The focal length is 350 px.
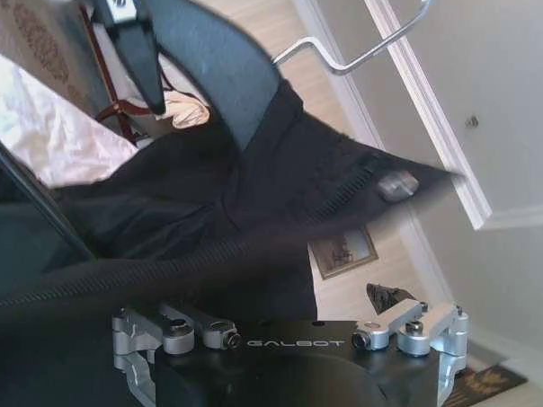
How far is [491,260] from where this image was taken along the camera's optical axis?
104.53 inches

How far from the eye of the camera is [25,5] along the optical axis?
264.9cm

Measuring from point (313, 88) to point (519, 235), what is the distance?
2493 millimetres

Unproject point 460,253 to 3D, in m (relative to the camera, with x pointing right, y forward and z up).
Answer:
(1.654, 3.077, -0.442)

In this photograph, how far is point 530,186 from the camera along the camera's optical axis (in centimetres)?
216.8

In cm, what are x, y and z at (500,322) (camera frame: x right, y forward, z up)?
(188.7, 288.8, -98.9)

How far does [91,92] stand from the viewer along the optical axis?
130.04 inches

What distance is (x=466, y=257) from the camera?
3011 millimetres

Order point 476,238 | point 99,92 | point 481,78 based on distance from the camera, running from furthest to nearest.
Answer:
point 99,92
point 476,238
point 481,78

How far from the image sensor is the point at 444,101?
104.44 inches

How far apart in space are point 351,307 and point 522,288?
1.562m

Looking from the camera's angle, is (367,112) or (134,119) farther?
(367,112)

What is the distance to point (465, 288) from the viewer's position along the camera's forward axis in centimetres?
324.5

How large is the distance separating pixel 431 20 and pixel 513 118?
2.887ft

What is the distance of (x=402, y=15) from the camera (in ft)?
8.932

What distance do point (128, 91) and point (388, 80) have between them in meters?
2.270

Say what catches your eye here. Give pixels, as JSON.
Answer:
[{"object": "hook", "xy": [341, 68]}]

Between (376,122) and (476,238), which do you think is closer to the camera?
(476,238)
